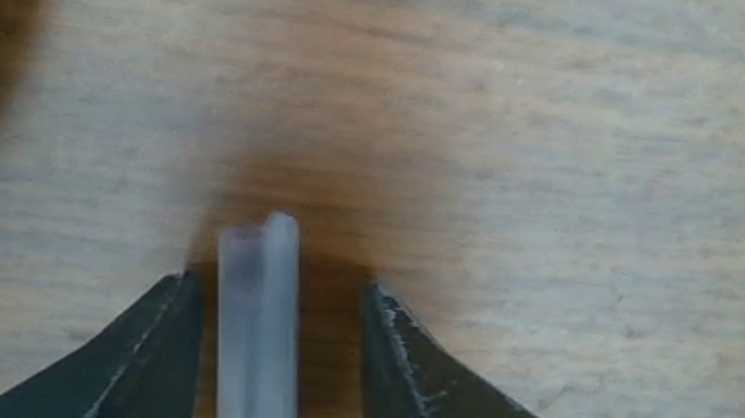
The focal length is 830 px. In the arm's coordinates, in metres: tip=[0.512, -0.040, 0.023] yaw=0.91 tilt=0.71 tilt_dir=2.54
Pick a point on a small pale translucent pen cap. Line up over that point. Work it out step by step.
Small pale translucent pen cap: pixel (260, 332)
Spot straight below the gripper: (279, 295)
Error right in the picture ≈ -0.003 m
Error up in the picture ≈ -0.007 m
Picture right, in the arm's axes = (cos(yaw), sin(yaw)) = (cos(0.91), sin(0.91)) = (0.614, 0.790)
Picture up, in the arm's axes = (-sin(yaw), cos(yaw)) = (-0.790, 0.614)
Move = error right * picture right + error up * picture up = -0.003 * (0.614, 0.790) + (-0.007) * (-0.790, 0.614) = (0.004, -0.007) m
Goal = tip + move = (0.512, -0.040) + (0.004, -0.007) = (0.516, -0.047) m
Length of the move = sqrt(0.004^2 + (-0.007)^2) = 0.008 m
Lined up before the move (within 0.02 m)? 0.008 < 0.02, so yes
